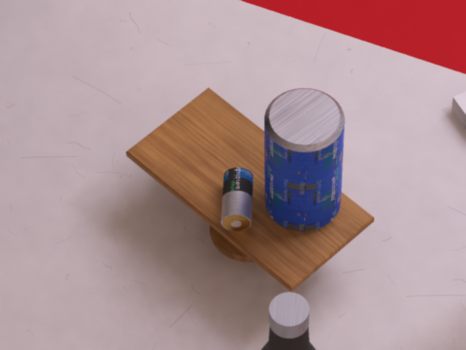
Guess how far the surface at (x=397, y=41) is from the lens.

approx. 300 centimeters

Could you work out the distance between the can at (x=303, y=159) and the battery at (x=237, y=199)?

approx. 10 centimeters

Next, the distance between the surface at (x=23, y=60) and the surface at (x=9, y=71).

approx. 2 centimeters

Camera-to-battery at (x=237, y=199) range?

approx. 171 centimeters

